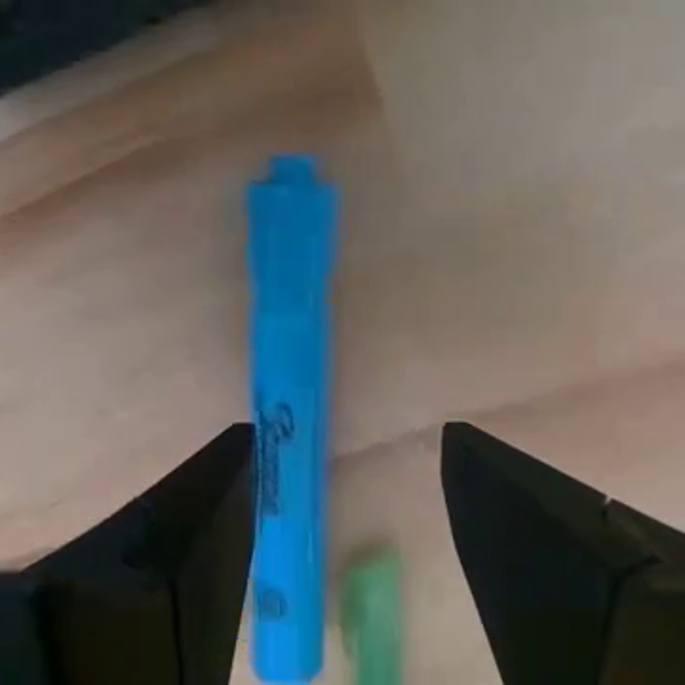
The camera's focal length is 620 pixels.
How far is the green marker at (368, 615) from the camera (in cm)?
16.3
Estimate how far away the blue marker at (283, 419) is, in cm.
13.2
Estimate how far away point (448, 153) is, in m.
0.124
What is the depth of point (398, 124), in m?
0.123
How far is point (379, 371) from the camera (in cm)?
14.0
